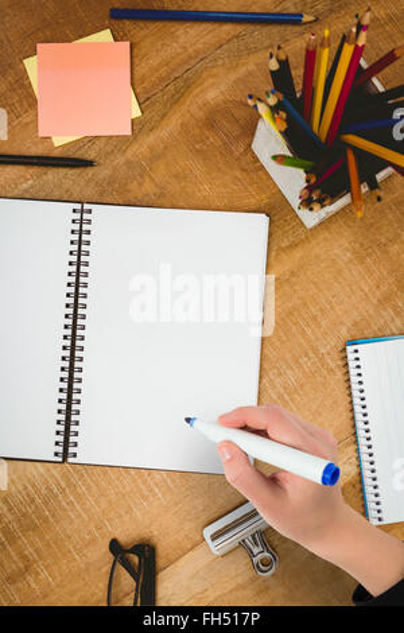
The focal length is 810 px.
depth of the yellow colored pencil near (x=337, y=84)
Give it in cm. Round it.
roughly 58 cm
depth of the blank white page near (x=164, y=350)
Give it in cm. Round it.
roughly 69 cm
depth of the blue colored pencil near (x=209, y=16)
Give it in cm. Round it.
roughly 69 cm
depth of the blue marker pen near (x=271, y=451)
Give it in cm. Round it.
roughly 54 cm
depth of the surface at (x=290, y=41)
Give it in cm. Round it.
roughly 70 cm
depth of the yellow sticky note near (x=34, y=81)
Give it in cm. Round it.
roughly 70 cm
